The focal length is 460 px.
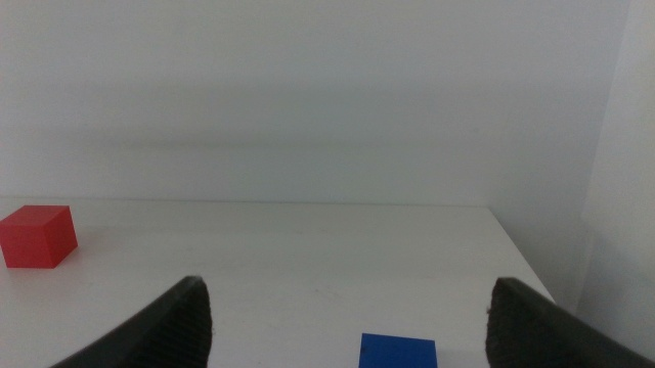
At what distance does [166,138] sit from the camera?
0.646 metres

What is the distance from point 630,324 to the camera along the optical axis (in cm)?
56.0

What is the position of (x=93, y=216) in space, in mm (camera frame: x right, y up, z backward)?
(-308, -41, -631)

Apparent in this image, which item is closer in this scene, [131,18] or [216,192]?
[131,18]

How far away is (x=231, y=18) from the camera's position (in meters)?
0.585

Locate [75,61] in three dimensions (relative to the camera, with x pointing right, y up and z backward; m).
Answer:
(-0.324, 0.165, -0.614)

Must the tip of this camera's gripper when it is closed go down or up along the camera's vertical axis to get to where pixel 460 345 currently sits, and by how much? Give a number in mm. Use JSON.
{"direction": "down", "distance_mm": 100}

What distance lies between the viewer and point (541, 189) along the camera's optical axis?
64.6 cm

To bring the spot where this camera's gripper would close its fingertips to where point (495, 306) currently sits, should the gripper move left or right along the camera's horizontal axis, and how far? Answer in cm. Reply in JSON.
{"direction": "right", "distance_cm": 3.6}

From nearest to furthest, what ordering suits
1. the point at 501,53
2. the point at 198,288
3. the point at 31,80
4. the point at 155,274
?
the point at 198,288
the point at 155,274
the point at 501,53
the point at 31,80

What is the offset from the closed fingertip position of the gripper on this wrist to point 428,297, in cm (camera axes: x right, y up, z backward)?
(9.7, -7.7, -33.2)

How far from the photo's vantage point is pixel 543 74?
592 mm

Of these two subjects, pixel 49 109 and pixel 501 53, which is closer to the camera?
pixel 501 53

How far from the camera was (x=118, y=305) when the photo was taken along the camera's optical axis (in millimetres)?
440

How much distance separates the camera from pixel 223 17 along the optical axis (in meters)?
0.585

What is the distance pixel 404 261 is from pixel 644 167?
29.9cm

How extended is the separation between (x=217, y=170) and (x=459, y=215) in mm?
342

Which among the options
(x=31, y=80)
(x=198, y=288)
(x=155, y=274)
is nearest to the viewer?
(x=198, y=288)

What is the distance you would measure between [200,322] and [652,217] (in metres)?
0.576

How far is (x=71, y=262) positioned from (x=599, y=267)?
25.98 inches

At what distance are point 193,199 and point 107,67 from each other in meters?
0.211

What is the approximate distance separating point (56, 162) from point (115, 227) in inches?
6.29

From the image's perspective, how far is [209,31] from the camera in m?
0.591

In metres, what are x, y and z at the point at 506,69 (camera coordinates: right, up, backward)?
(0.236, 0.150, -0.591)

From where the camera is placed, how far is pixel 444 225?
23.70 inches

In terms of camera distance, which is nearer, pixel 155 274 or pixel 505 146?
pixel 155 274

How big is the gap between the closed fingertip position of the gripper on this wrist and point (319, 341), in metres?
0.289
